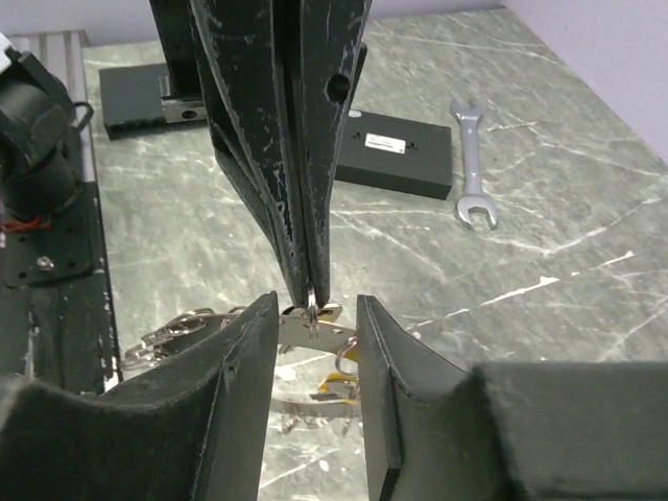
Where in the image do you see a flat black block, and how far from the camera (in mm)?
(394, 146), 527 mm

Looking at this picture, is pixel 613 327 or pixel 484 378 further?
pixel 613 327

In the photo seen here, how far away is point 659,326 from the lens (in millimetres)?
461

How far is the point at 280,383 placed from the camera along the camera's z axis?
0.384m

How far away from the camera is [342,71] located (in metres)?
0.135

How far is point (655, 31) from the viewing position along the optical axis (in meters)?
0.591

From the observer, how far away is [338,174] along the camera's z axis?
0.513 m

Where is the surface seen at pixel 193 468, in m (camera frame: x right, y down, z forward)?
(-0.021, 0.032, 0.066)

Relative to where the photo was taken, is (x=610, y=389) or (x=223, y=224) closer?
(x=610, y=389)

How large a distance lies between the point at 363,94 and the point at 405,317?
0.332 metres

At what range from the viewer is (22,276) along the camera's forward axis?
15.89 inches

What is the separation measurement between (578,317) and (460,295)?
12.3 cm

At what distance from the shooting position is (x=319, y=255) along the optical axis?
0.162 meters

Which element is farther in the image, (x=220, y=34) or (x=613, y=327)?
(x=613, y=327)

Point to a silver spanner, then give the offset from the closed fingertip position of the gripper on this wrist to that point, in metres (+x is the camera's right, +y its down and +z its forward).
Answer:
(472, 172), offset (0.172, -0.112, 0.396)

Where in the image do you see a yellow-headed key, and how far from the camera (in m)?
[337,382], 0.386 m

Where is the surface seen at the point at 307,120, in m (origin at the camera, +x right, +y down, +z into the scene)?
(-0.008, -0.040, 0.141)

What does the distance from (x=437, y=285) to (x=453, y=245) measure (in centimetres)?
5.6

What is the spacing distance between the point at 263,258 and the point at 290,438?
172 mm

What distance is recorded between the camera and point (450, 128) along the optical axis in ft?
1.823
